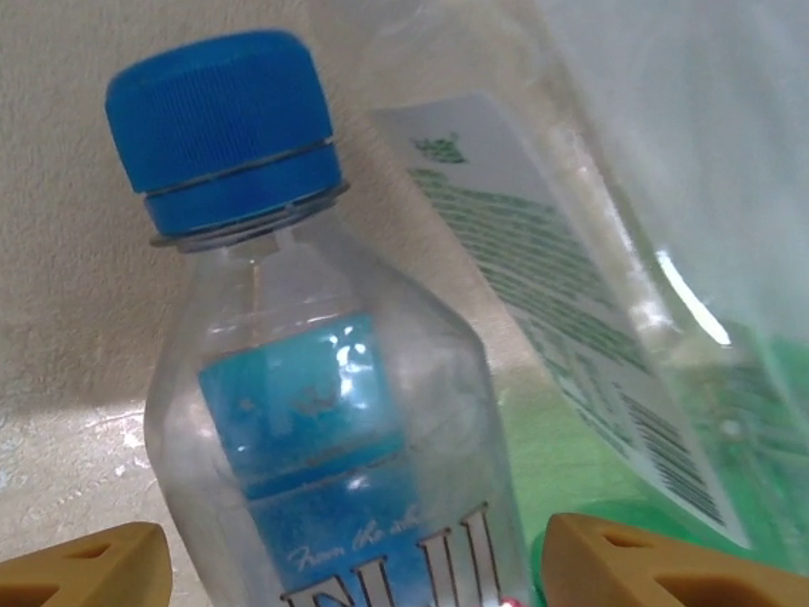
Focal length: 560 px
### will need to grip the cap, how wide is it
2.9 centimetres

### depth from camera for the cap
6.9 centimetres

